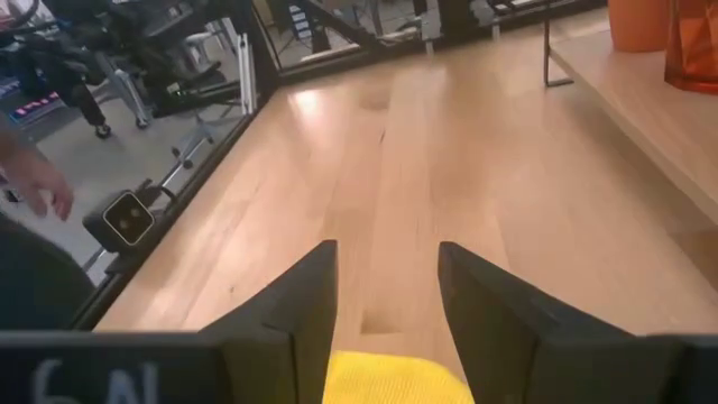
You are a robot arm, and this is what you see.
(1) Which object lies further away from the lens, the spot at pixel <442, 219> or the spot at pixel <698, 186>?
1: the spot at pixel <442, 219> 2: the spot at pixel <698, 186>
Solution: 1
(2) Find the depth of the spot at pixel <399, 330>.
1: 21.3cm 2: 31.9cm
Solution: 1
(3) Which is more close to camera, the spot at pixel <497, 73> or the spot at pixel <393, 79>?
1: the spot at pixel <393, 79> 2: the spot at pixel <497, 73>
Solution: 2
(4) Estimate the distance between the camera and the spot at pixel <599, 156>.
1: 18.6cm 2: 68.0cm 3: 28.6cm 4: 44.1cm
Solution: 3
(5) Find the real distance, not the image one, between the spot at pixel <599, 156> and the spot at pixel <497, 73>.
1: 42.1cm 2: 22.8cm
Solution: 2
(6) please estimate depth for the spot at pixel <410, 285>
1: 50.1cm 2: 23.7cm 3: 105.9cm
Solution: 2
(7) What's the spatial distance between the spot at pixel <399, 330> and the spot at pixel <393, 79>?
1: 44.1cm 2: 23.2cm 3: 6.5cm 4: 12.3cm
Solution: 1
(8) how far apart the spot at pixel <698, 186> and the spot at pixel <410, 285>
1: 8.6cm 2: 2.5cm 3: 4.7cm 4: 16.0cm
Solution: 4
